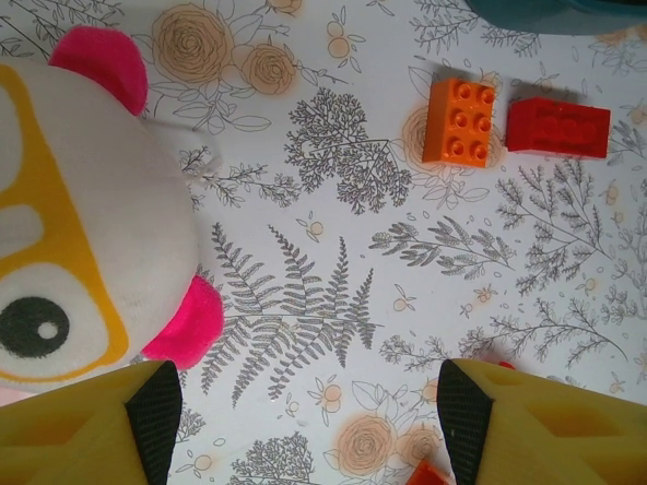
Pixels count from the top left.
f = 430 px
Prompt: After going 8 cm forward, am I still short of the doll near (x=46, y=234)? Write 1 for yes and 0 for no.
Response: 0

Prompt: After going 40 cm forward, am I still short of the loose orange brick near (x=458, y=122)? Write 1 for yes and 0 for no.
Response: 0

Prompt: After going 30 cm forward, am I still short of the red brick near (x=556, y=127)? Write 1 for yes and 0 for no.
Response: 0

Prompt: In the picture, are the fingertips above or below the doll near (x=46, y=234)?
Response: Below.

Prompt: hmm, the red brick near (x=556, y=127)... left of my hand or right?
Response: Right.

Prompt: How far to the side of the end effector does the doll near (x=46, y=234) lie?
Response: Left by 7.9 cm.

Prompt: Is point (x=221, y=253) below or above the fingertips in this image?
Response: Above.

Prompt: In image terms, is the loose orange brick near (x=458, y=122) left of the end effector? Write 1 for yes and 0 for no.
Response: 0

